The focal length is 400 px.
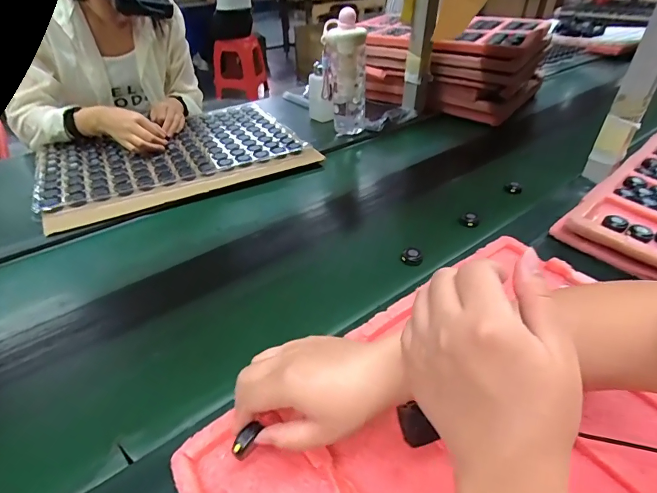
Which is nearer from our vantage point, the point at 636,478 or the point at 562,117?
the point at 636,478

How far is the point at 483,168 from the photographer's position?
0.808m

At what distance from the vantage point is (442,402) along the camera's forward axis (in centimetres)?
21.0

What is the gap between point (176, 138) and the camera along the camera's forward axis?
0.906 m

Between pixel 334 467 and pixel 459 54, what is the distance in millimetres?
928

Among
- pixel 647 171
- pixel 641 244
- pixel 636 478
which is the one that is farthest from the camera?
pixel 647 171

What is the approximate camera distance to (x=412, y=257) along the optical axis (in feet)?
1.880

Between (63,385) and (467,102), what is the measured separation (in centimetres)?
97.7

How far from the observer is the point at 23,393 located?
399 millimetres

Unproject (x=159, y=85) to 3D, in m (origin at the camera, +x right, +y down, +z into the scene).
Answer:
(-0.473, -0.449, 1.109)

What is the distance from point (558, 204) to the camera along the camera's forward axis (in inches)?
26.41

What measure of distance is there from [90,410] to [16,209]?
0.466 m

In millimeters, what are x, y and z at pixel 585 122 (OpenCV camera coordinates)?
(623, -299, 959)

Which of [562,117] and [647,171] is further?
[562,117]

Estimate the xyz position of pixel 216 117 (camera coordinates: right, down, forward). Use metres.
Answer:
(-0.288, -0.331, 1.017)

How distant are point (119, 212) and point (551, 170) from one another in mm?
837

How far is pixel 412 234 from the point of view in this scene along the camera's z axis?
2.077 ft

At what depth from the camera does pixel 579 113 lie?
1.018 meters

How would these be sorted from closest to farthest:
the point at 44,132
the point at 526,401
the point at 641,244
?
the point at 526,401, the point at 641,244, the point at 44,132

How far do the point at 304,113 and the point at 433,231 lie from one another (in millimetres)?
722

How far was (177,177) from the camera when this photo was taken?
29.51 inches

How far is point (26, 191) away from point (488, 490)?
0.849 m
